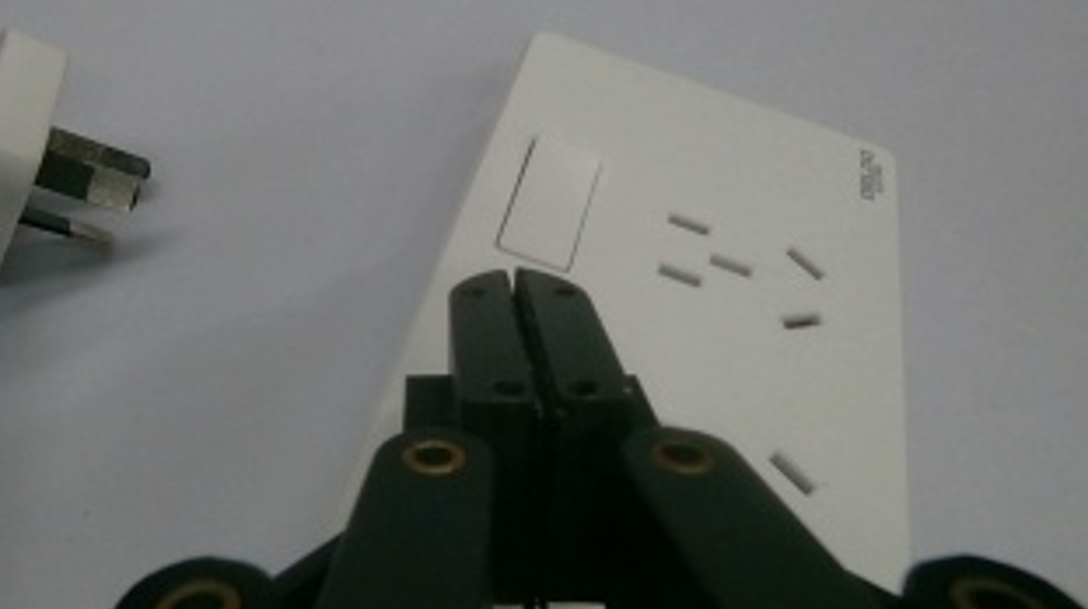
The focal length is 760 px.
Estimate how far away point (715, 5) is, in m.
0.23
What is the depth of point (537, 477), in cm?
8.0
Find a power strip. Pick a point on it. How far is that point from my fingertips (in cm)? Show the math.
Where the fingertips would meet: at (499, 341), depth ~ 11.4 cm
Power strip: at (659, 190), depth ~ 14.8 cm
Ahead = object depth - fingertip depth = 14.8 - 11.4 = 3.4 cm
Right of the fingertips ~ 3.4 cm
Down from the fingertips ~ -2.7 cm
Distance = sqrt(ahead**2 + right**2 + down**2) = sqrt(3.4**2 + 3.4**2 + (-2.7)**2) = 5.5 cm
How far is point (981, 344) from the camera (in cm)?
17.1
